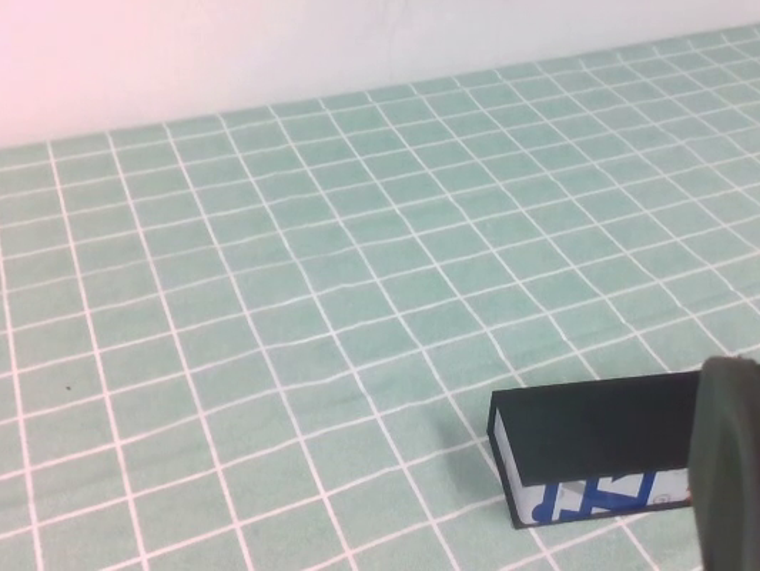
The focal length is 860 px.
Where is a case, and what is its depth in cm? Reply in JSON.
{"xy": [596, 444], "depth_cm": 45.4}
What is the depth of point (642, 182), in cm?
74.4
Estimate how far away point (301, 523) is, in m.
0.471
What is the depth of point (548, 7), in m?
0.879
